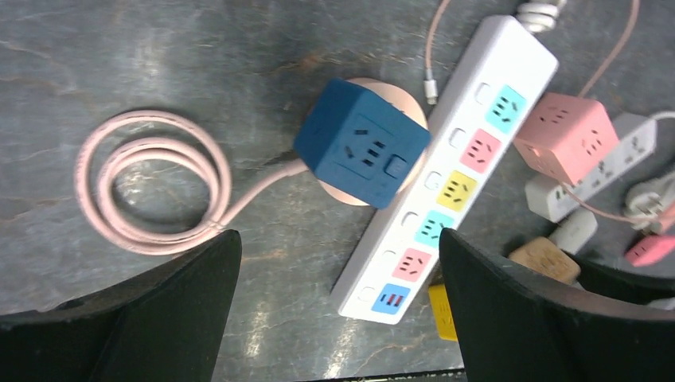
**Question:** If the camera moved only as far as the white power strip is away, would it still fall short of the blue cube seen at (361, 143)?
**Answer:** no

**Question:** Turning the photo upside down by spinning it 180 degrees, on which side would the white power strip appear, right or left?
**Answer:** left

